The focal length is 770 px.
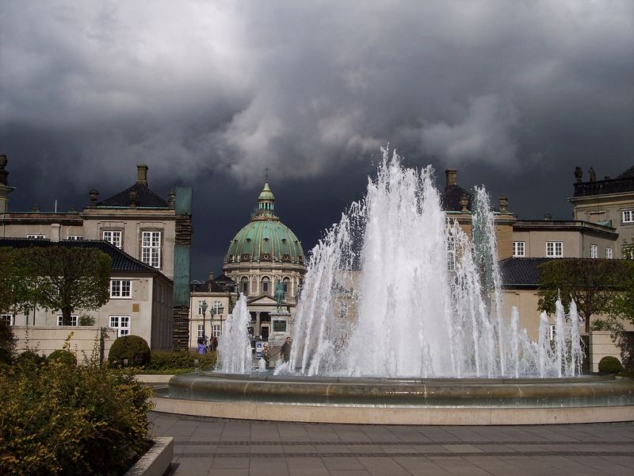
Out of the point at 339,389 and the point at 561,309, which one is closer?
the point at 339,389

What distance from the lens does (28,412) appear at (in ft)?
24.0

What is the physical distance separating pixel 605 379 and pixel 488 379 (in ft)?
12.3

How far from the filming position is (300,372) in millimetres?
23000

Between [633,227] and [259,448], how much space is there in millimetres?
73761

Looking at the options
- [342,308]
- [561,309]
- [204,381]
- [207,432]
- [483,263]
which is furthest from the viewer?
[483,263]

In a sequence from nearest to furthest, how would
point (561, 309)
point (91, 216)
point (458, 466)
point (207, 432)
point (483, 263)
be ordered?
point (458, 466)
point (207, 432)
point (561, 309)
point (483, 263)
point (91, 216)

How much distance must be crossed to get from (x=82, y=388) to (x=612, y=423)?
11966mm

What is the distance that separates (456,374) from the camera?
21969 mm

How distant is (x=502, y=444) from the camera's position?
43.2 feet

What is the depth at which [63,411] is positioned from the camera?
768 cm

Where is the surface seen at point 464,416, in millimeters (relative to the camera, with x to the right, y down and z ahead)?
(2937, 3551, 15367)

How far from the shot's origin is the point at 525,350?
2852 centimetres

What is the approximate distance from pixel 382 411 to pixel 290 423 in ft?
6.21

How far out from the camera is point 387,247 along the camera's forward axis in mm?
26312

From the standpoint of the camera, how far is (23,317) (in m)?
52.0

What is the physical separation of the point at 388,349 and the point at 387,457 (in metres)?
10.8

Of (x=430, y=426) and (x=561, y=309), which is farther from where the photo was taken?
(x=561, y=309)

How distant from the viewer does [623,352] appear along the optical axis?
31.8m

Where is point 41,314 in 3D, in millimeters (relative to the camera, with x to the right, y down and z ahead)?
(-19228, 5340, 54000)

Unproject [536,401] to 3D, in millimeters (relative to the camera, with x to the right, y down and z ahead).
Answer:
(4572, 3402, 16078)

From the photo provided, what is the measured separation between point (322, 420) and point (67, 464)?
8628mm

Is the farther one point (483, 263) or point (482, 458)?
point (483, 263)
